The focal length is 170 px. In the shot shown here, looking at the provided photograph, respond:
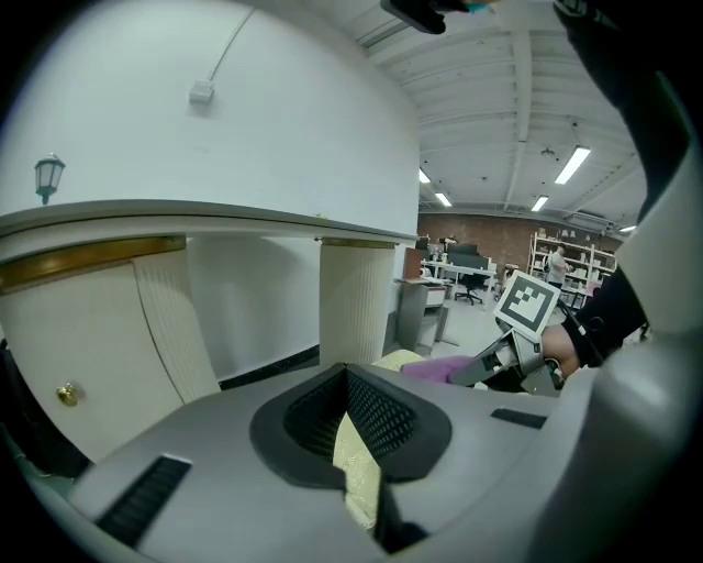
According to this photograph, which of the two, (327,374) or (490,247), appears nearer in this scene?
(327,374)

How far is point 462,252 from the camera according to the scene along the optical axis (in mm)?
2982

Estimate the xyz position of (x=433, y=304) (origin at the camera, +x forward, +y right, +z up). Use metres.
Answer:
(1.333, 0.746, -0.192)

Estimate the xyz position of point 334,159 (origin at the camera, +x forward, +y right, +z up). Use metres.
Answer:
(0.811, -0.073, 0.692)

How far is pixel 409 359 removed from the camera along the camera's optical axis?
1.318ft

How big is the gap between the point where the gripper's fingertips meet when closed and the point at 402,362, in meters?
0.345

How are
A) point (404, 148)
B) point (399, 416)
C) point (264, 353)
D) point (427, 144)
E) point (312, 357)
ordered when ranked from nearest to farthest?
point (399, 416)
point (264, 353)
point (312, 357)
point (404, 148)
point (427, 144)

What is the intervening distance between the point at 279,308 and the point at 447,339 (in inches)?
75.66

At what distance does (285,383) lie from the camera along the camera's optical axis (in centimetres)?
8.1

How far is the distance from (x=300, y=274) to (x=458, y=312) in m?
2.930

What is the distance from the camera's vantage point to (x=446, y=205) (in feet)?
15.271

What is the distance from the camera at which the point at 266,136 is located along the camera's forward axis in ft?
1.759

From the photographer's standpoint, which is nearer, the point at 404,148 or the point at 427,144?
the point at 404,148

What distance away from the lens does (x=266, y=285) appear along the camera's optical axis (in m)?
0.701

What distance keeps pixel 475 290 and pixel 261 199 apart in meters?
4.844

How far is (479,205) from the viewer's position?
4359mm

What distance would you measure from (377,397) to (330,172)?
3.287ft

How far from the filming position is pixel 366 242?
1.582 feet

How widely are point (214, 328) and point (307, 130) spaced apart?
102.6 cm

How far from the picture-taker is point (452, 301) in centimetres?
322.9

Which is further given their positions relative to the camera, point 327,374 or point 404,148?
point 404,148

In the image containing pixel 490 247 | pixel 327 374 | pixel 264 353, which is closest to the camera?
pixel 327 374

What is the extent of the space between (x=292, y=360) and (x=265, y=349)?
0.194 m

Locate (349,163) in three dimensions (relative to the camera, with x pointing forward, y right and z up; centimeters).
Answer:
(89.1, 1.5, 73.3)

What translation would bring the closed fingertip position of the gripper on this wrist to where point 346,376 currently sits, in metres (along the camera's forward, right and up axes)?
(-0.010, -0.009, -0.009)

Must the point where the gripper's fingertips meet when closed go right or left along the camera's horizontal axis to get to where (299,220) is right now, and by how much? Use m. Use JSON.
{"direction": "left", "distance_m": 0.078}

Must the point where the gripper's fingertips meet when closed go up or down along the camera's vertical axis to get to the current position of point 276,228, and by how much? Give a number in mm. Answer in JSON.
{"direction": "up", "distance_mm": 126}
